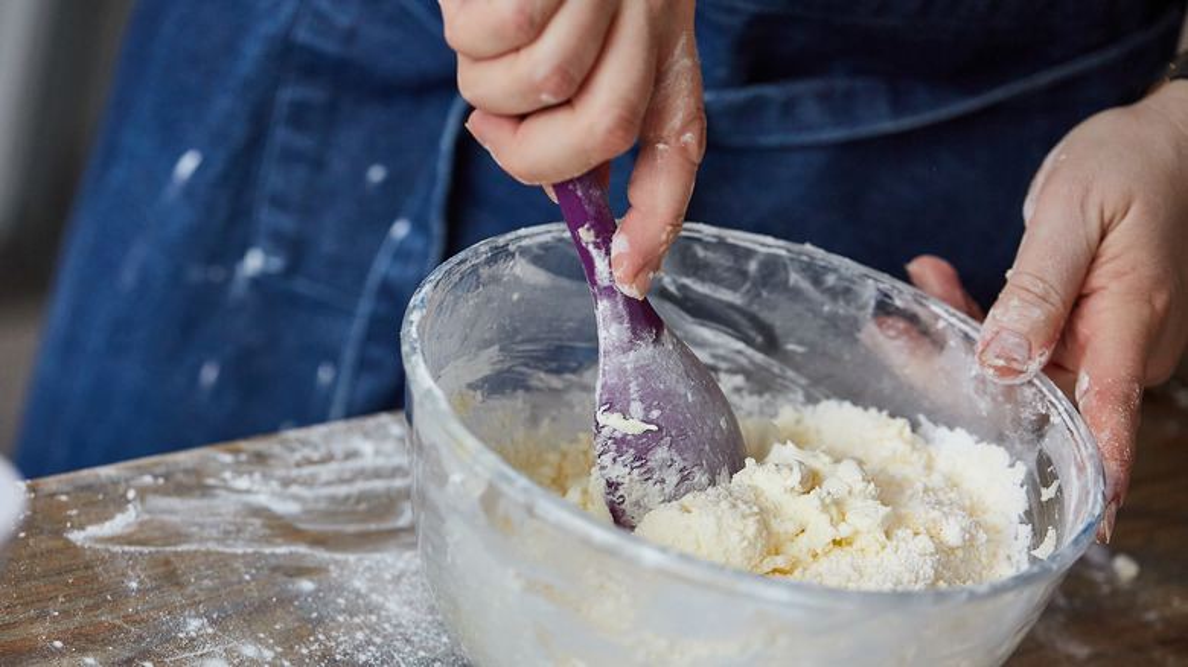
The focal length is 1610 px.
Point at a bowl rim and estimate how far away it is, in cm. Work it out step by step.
Position in the image: (675, 558)
Edge pixels: (407, 369), (1089, 539)
Apparent size = sqrt((1089 - 407)**2 + (539 - 369)**2) = 703 px
Actual size ~ 19.3 cm
Distance = focal length * actual size / apparent size = 1610 * 19.3 / 703 = 44.2 cm
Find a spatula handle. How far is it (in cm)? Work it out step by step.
Position in the image: (597, 250)
Edge pixels: (570, 180), (637, 335)
Apparent size = sqrt((637 - 570)**2 + (335 - 180)**2) = 169 px
Actual size ~ 5.4 cm
Distance = focal length * actual size / apparent size = 1610 * 5.4 / 169 = 51.4 cm
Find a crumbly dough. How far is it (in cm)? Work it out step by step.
Position in the image: (839, 501)
Edge pixels: (515, 465), (1022, 510)
Apparent size = sqrt((1022 - 515)**2 + (510 - 465)**2) = 509 px
Actual size ~ 16.6 cm
Distance = focal length * actual size / apparent size = 1610 * 16.6 / 509 = 52.5 cm
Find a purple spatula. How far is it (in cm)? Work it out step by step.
Position in the image: (645, 382)
Edge pixels: (578, 178), (681, 495)
Apparent size = sqrt((681 - 578)**2 + (495 - 178)**2) = 333 px
Actual size ~ 11.1 cm
Distance = focal length * actual size / apparent size = 1610 * 11.1 / 333 = 53.7 cm
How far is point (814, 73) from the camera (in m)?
0.677
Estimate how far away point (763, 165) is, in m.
0.684
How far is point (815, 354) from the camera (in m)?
0.620
